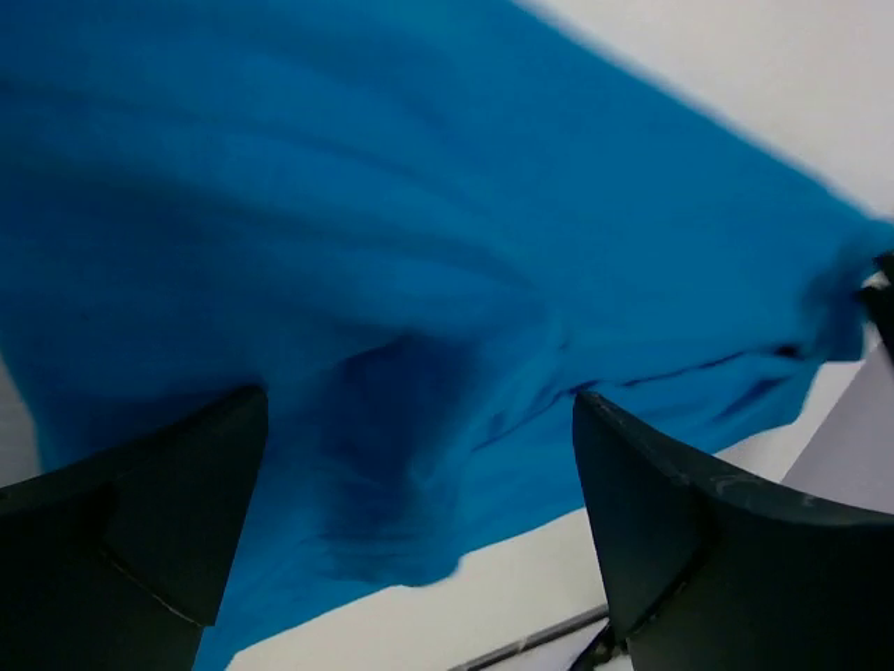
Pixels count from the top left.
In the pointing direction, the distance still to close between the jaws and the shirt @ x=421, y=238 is 5.6 cm.
